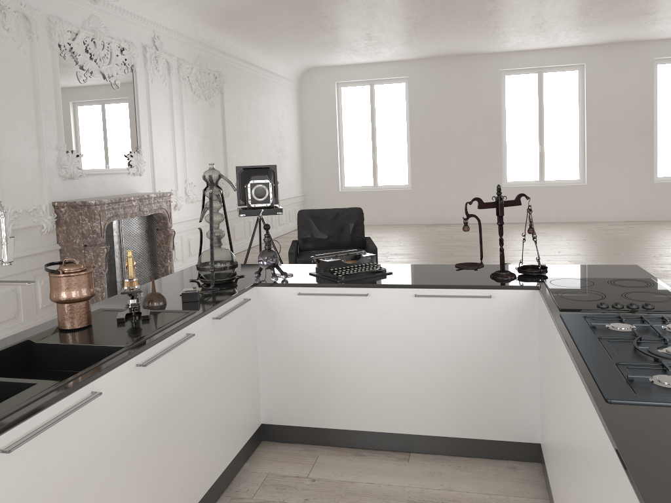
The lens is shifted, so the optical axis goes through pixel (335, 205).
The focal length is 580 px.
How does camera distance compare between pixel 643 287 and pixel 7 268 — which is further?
pixel 7 268

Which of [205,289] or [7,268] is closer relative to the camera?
[205,289]

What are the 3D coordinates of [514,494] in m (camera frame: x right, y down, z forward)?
(0.80, 1.30, 2.60)

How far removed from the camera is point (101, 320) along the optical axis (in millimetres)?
2476

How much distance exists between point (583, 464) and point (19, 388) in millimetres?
1700

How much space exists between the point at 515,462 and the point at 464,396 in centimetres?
40

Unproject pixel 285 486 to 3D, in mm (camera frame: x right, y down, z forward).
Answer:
(-237, 1329, 2738)

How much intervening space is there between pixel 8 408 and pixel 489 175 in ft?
40.9

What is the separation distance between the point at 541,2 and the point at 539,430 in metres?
7.60

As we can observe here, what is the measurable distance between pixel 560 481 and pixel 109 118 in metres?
6.07

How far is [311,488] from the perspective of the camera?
271 cm

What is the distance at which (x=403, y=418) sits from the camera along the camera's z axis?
9.82 ft

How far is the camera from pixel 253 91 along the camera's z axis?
11140 mm

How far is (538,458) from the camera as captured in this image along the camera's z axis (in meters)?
2.85

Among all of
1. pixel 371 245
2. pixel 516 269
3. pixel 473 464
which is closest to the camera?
pixel 473 464

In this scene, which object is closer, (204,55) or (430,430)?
(430,430)

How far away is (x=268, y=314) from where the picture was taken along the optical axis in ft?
10.2

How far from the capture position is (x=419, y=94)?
44.0ft

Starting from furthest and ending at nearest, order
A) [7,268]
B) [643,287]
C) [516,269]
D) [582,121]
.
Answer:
[582,121] > [7,268] > [516,269] > [643,287]

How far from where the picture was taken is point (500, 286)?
283 cm

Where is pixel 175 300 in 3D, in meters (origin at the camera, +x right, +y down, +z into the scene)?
(-0.77, 0.46, 2.78)

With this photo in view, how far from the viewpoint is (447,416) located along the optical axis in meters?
2.94

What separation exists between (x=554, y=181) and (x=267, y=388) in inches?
444
